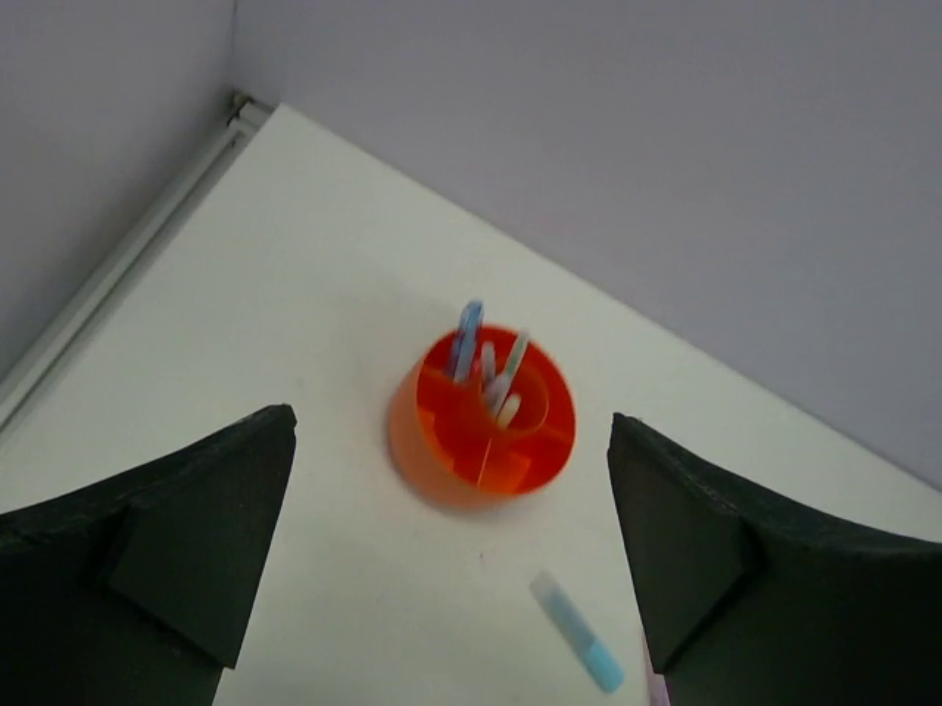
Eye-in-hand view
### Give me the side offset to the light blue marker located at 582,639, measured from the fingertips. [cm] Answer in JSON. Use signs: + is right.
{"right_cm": 10.5}

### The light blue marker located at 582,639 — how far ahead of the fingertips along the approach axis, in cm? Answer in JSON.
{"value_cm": 5.2}

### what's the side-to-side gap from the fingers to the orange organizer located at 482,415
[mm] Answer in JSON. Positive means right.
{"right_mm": 13}

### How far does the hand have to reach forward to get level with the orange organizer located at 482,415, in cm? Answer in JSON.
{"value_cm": 16.6}

